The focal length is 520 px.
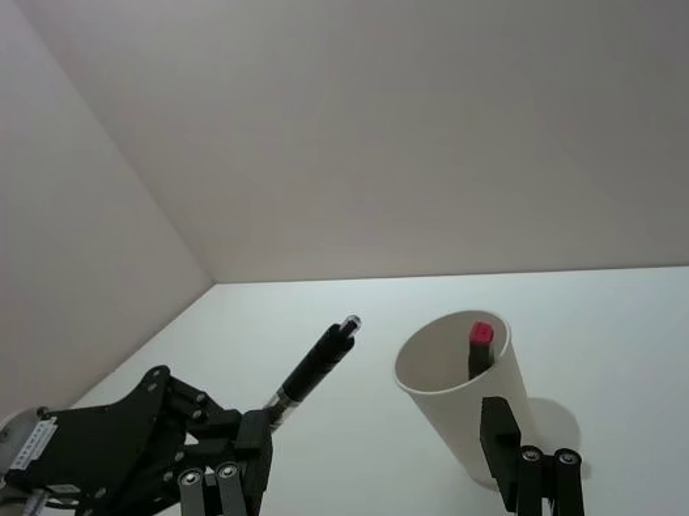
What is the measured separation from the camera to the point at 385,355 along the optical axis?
0.59 m

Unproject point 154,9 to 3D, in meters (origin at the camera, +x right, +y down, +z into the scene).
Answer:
(-0.246, -0.323, 0.680)

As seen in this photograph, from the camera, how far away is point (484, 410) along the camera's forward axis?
6.17 inches

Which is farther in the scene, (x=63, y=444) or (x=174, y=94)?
(x=174, y=94)

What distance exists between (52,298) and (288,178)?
18.30 inches

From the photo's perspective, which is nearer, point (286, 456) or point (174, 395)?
point (174, 395)

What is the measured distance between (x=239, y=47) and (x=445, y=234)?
343 millimetres

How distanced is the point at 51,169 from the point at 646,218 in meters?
0.87

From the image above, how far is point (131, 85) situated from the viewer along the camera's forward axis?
0.81m

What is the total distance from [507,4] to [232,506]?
45.3 centimetres

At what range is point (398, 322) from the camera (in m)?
0.64

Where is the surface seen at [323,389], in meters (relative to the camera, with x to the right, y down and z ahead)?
(-0.024, 0.153, 0.595)

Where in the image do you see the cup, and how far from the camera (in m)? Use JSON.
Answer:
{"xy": [458, 412], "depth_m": 0.337}

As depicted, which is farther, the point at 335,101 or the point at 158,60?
the point at 158,60

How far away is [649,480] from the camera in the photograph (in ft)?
1.10

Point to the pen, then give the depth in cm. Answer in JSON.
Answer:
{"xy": [315, 366], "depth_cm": 20.3}

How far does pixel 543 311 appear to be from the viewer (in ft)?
1.74

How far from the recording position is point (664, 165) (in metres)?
0.45

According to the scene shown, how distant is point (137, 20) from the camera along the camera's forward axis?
710mm
